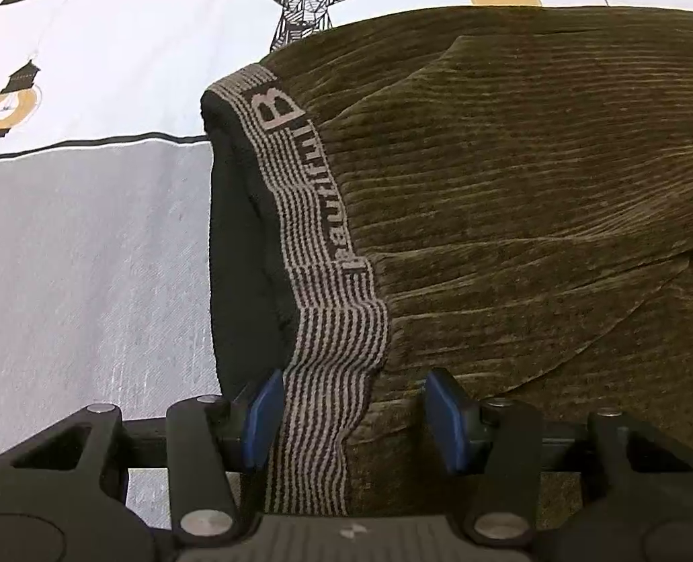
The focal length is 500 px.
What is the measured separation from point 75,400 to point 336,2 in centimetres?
31.3

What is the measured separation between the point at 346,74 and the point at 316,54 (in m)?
0.024

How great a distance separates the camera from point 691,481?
0.062m

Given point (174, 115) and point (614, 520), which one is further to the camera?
point (174, 115)

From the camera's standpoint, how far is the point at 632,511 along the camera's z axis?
0.058 metres

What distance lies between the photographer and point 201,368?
22.8cm

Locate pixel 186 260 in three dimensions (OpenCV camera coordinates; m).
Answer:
(-0.082, -0.010, 0.249)

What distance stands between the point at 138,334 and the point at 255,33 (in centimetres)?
21.8

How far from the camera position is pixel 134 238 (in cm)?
25.4

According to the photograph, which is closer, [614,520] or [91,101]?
[614,520]

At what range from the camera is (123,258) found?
0.250 metres

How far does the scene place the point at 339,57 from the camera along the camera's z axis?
0.871ft

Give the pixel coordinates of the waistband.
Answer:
(331, 278)

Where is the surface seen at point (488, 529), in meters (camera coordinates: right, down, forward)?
(0.019, 0.034, 0.061)

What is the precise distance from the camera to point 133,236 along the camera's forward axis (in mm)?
255

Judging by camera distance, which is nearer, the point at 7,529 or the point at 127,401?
the point at 7,529

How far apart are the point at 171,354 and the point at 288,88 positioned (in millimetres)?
150

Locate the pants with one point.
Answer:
(606, 225)

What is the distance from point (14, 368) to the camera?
22.6 centimetres

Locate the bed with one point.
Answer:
(21,278)
